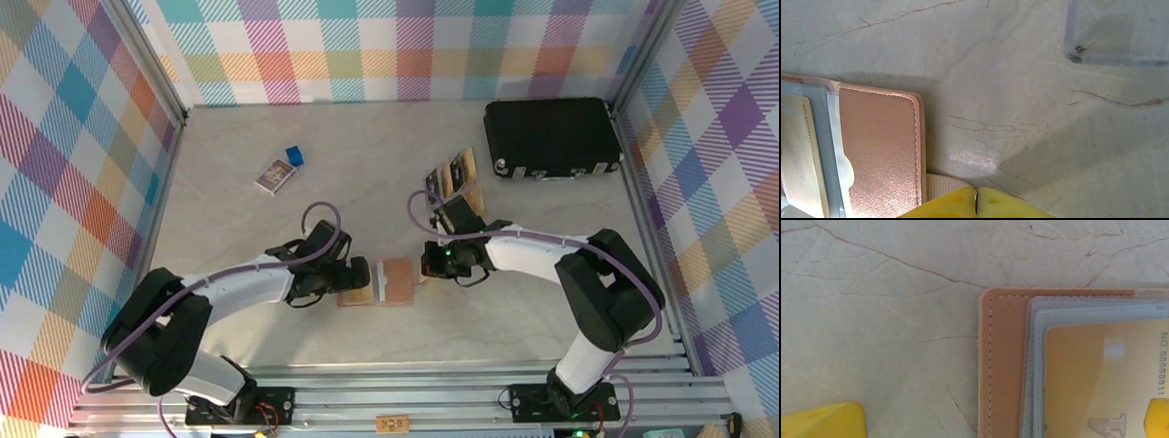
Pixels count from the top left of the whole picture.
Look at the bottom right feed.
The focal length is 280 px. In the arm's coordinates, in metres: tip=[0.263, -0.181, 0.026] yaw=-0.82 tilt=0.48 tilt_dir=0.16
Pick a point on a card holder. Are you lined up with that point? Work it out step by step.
Card holder: at (1003, 379)
Where the gripper would land: (999, 405)
Offset right in the picture ≈ 0.002 m
Offset up in the picture ≈ 0.009 m
Picture right, in the arm's axes = (cos(yaw), sin(yaw)) = (cos(-0.82), sin(-0.82)) = (0.682, -0.731)
Picture up, in the arm's axes = (-sin(yaw), cos(yaw)) = (0.731, 0.682)
Move = offset right × picture right + offset up × picture up = 0.002 × (0.682, -0.731) + 0.009 × (0.731, 0.682) = (0.008, 0.005) m
Target = tip + move = (0.263, -0.181) + (0.008, 0.005) = (0.271, -0.176) m
Length of the move = √(0.008² + 0.005²) = 0.009 m
Lined up (within 0.02 m)? 0.009 < 0.02, so yes
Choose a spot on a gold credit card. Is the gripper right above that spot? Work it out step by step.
Gold credit card: at (1107, 400)
Where the gripper would land: (999, 405)
Offset right in the picture ≈ 0.037 m
Offset up in the picture ≈ 0.001 m
Picture right, in the arm's axes = (cos(yaw), sin(yaw)) = (cos(-0.82), sin(-0.82)) = (0.682, -0.731)
Picture up, in the arm's axes = (-sin(yaw), cos(yaw)) = (0.731, 0.682)
Move = offset right × picture right + offset up × picture up = 0.037 × (0.682, -0.731) + 0.001 × (0.731, 0.682) = (0.026, -0.026) m
Target = tip + move = (0.263, -0.181) + (0.026, -0.026) = (0.289, -0.207) m
Length of the move = √(0.026² + (-0.026)²) = 0.037 m
Lined up (within 0.02 m)? 0.037 ≥ 0.02, so no
